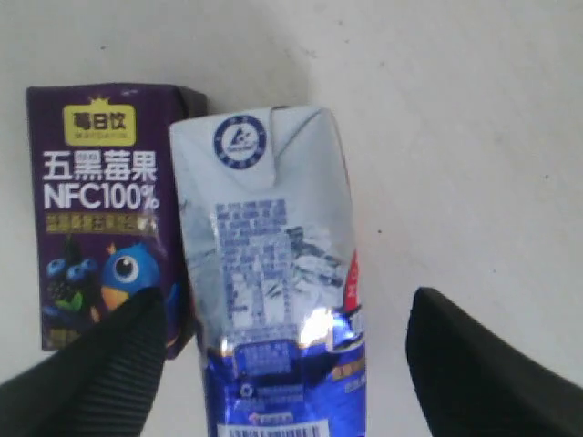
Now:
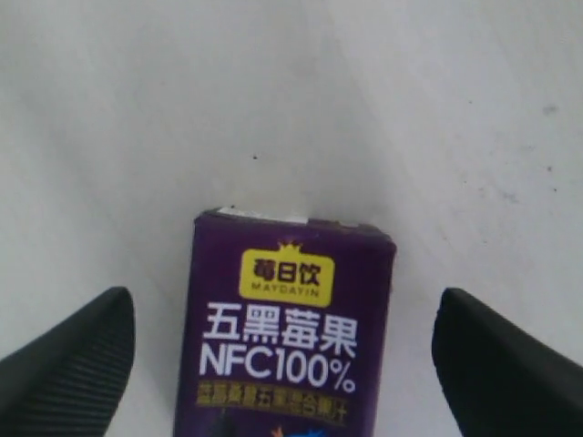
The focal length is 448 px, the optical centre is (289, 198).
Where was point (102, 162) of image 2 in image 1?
out of view
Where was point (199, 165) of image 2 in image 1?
[60, 60]
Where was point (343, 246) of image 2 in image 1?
[135, 92]
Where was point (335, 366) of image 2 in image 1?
[144, 190]
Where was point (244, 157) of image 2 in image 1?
[94, 49]
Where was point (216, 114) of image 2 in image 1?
[67, 15]
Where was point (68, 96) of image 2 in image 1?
out of view
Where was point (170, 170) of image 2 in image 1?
[40, 68]
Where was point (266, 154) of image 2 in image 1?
[111, 44]
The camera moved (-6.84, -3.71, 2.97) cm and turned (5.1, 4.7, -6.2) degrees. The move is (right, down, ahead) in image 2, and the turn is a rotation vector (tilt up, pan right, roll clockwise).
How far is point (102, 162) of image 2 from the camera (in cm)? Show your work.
In image 1: out of view, so can't triangulate
Estimated depth ≈ 14.4 cm
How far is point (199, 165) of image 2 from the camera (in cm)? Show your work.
In image 1: (60, 60)
Lens distortion: small
Without the rotation = (60, 60) rotated by (-5.1, -4.7, 6.2) degrees = (33, 71)
Parallax in x = 33 - 199 = -166 px
Pixels from centre = 33 - 289 = -256 px
Depth = (focal length * move right - pixels from centre * move ahead) / parallax = (448 * (-6.84) - (-256) * 2.97) / (-166) = (-3064.32 - (-760.32)) / (-166) = -2304 / (-166) = 13.9 cm
